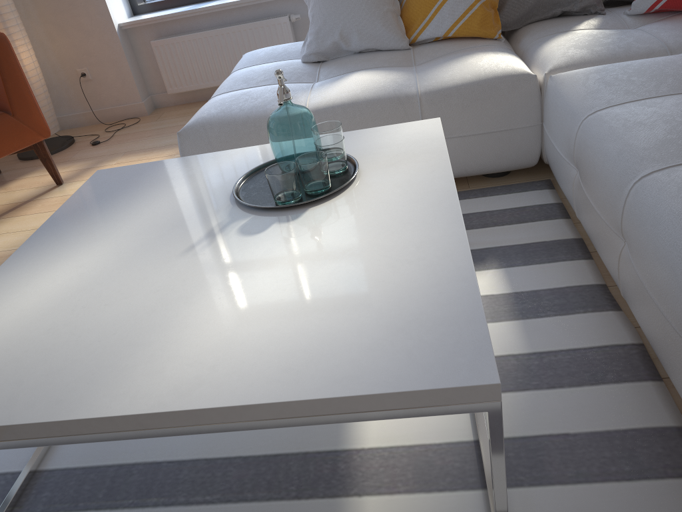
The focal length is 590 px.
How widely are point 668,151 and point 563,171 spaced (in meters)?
0.53

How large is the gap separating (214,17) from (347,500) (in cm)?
349

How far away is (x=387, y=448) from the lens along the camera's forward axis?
50.7 inches

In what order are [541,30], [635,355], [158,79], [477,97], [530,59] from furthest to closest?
[158,79], [541,30], [530,59], [477,97], [635,355]

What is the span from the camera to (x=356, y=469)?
1256mm

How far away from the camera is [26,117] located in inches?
116

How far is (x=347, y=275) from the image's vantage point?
110cm

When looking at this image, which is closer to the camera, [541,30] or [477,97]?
[477,97]

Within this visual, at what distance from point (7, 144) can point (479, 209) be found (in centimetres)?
231

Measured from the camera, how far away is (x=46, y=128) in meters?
3.05

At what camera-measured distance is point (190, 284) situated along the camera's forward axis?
118 centimetres

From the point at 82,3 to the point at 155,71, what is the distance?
0.59 metres

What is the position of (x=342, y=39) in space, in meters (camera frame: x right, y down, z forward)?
(0.01, -0.95, 2.58)

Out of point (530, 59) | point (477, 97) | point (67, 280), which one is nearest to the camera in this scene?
point (67, 280)

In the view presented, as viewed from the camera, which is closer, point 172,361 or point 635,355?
point 172,361

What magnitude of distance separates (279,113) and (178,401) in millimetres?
832

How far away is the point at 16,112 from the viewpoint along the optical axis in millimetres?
2921

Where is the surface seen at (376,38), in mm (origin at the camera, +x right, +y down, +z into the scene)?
(154, -941, 2555)

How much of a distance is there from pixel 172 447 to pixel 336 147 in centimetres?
82

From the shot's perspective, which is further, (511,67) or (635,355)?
(511,67)

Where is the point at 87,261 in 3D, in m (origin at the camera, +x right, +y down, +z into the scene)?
(-0.58, 0.01, 1.35)

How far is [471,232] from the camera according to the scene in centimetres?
198

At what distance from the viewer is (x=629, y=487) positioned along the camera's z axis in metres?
1.11
